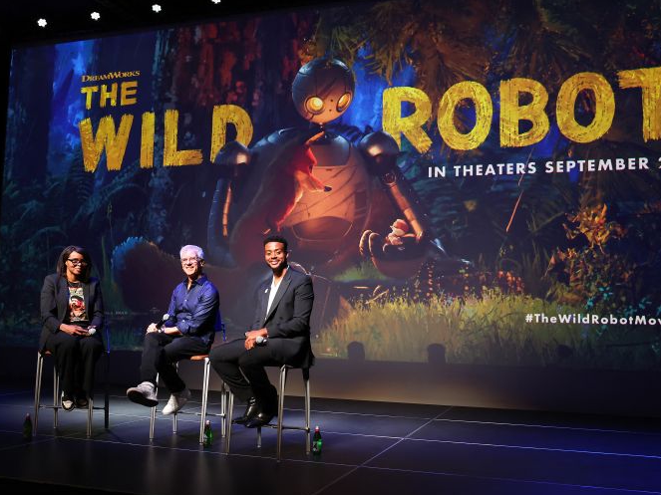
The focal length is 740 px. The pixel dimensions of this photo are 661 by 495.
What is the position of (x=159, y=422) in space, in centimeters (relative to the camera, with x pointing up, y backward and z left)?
(-117, -488, 114)

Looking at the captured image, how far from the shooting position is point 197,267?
4480 millimetres

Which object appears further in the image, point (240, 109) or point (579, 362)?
point (240, 109)

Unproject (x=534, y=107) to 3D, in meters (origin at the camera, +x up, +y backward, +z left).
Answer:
(1.13, -6.00, -1.65)

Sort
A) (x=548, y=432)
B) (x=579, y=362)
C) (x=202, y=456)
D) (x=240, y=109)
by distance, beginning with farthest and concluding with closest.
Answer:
(x=240, y=109) → (x=579, y=362) → (x=548, y=432) → (x=202, y=456)

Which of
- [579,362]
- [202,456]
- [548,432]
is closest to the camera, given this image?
[202,456]

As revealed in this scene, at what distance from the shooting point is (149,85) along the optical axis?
23.4 feet

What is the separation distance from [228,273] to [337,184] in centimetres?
128

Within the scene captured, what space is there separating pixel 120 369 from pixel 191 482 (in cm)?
396

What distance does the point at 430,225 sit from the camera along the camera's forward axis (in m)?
6.17

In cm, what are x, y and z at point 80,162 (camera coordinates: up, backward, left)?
(85, -730, 250)

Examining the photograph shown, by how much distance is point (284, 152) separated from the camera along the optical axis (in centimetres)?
664

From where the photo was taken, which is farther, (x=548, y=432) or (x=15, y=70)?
(x=15, y=70)

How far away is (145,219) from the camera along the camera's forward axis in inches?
275

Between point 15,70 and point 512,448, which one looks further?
point 15,70

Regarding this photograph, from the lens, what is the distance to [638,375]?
5.60 metres

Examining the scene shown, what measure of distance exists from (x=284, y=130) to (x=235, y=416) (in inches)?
106

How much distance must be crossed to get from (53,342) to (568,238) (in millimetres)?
3841

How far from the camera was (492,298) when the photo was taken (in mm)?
5957

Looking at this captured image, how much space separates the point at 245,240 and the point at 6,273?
2.71m

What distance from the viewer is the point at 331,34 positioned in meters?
6.61

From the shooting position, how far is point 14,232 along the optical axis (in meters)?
7.48

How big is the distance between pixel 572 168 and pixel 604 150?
268 mm
